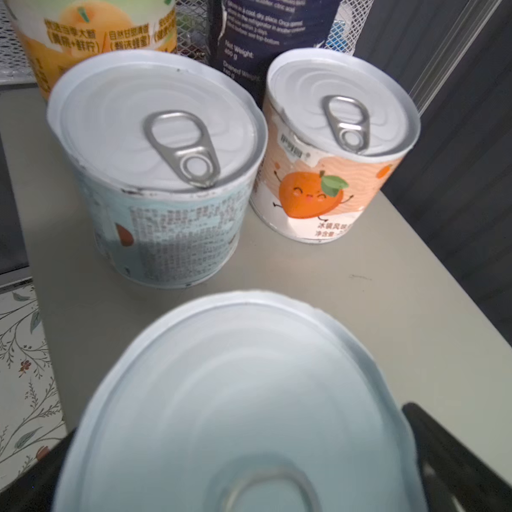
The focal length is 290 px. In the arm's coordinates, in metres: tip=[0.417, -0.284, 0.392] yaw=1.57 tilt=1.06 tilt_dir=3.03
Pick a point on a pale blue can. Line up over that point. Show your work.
Pale blue can: at (157, 176)
Going straight down, the gripper lands at: (241, 430)
Gap right in the picture: about -0.039 m
Gap up in the picture: about 0.061 m
Picture right, in the arm's axes = (cos(yaw), sin(yaw)) = (cos(1.57), sin(1.57)) = (0.001, 1.000)
Picture up, in the arm's axes = (-sin(yaw), cos(yaw)) = (-1.000, 0.001)
Move = gap right * picture right + gap up * picture up = -0.039 * (0.001, 1.000) + 0.061 * (-1.000, 0.001) = (-0.061, -0.039) m
New position = tip + move = (0.417, -0.284) + (-0.061, -0.039) = (0.356, -0.323) m
Length of the move = sqrt((-0.061)^2 + (-0.039)^2) = 0.072 m
Lined up already (within 0.02 m)? 0.072 >= 0.02, so no
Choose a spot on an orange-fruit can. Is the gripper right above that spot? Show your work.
Orange-fruit can: at (334, 146)
Going straight down, the gripper lands at: (241, 430)
Gap right in the picture: about 0.026 m
Gap up in the picture: about 0.088 m
Picture right, in the arm's axes = (cos(yaw), sin(yaw)) = (cos(1.57), sin(1.57)) = (0.001, 1.000)
Picture up, in the arm's axes = (-sin(yaw), cos(yaw)) = (-1.000, 0.001)
Move = gap right * picture right + gap up * picture up = 0.026 * (0.001, 1.000) + 0.088 * (-1.000, 0.001) = (-0.088, 0.026) m
New position = tip + move = (0.417, -0.284) + (-0.088, 0.026) = (0.329, -0.258) m
Length of the move = sqrt((-0.088)^2 + 0.026^2) = 0.092 m
Lined up (within 0.02 m)? 0.092 >= 0.02, so no
